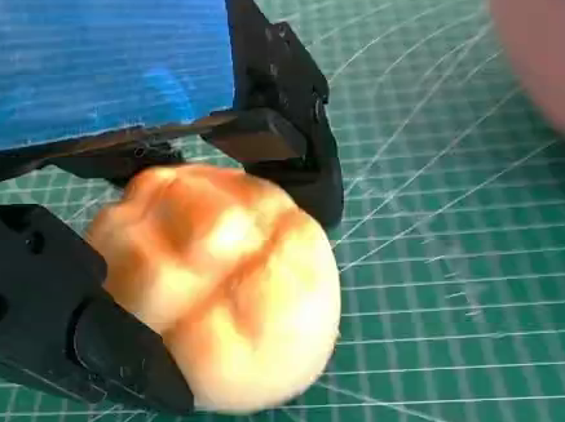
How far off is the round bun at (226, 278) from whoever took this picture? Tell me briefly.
The distance from the camera to the round bun at (226, 278) is 4.6 in.

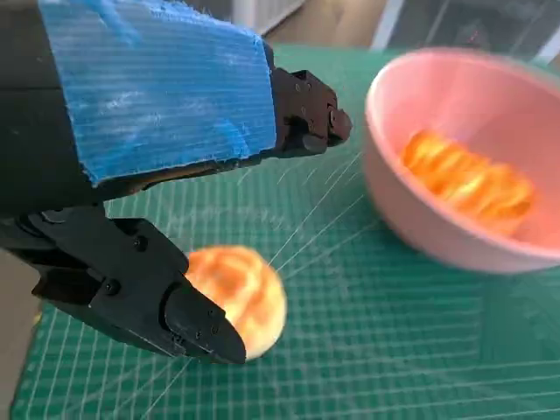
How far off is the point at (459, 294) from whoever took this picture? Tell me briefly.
The distance from the camera to the point at (459, 294) is 10.6 in.

